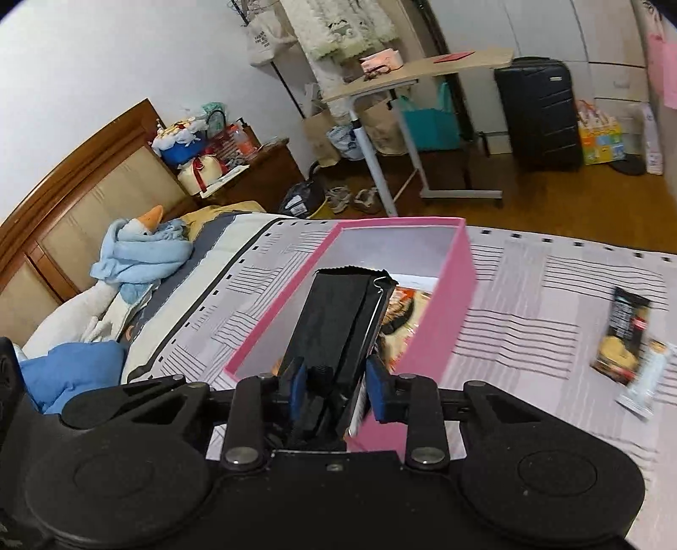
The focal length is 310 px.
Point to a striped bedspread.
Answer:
(529,305)

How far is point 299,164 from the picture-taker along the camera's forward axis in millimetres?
1853

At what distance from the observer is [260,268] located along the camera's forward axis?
72.3 centimetres

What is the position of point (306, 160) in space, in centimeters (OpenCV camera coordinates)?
(-17.5, -85.4, 189.6)

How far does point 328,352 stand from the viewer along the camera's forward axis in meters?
0.14

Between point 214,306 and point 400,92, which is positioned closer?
point 214,306

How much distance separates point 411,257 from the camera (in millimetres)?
468

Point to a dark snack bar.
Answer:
(622,334)

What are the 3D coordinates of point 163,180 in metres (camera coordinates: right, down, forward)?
(-0.745, -0.499, 1.170)

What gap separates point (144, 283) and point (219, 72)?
1254 mm

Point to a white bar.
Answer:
(643,381)

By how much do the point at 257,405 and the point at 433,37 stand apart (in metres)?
1.99

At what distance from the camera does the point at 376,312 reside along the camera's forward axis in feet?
0.48

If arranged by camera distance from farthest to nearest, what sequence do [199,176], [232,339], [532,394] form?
[199,176]
[232,339]
[532,394]

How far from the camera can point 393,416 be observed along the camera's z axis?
98mm

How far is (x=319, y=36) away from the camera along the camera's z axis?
99.8 centimetres

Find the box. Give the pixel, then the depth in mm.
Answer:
(449, 305), 340 mm

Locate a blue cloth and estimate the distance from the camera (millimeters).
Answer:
(140,254), 873 millimeters

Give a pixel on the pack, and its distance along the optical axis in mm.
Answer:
(339, 313), 153 mm

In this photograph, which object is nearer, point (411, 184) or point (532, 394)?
point (532, 394)

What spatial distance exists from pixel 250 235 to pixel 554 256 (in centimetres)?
76.9

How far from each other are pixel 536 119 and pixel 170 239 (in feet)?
5.11

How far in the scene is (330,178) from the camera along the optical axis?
1922mm
